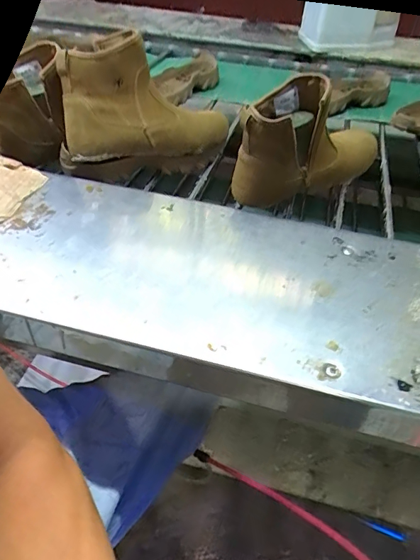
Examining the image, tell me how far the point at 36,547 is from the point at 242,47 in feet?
3.990

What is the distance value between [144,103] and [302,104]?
0.220 m

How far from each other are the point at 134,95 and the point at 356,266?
37.9cm

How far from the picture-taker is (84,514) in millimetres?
271

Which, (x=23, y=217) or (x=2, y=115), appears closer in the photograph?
(x=23, y=217)

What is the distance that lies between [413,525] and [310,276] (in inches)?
32.58

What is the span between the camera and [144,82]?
24.27 inches

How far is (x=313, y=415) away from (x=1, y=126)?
0.551 metres

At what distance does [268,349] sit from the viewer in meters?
0.394

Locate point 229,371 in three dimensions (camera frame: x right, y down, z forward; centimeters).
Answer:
(1.7, 7.9, 38.0)

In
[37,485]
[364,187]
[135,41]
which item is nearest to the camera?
[37,485]

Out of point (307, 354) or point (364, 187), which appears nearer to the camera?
point (307, 354)

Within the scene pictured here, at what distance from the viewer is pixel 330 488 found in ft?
3.383

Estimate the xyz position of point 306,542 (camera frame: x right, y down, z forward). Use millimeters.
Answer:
(199, 544, 907)

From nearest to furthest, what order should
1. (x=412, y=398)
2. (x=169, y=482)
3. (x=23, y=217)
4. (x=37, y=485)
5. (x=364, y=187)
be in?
(x=37, y=485) → (x=412, y=398) → (x=23, y=217) → (x=169, y=482) → (x=364, y=187)

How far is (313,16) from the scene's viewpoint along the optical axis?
3.730 ft

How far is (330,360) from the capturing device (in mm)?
391

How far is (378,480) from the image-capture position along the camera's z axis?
1051 mm

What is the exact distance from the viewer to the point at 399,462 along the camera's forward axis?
107.2cm

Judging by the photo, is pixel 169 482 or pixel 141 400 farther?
pixel 169 482

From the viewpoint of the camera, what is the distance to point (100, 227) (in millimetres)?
521

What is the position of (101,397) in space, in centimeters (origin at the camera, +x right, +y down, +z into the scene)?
(-13.1, 14.2, 52.9)
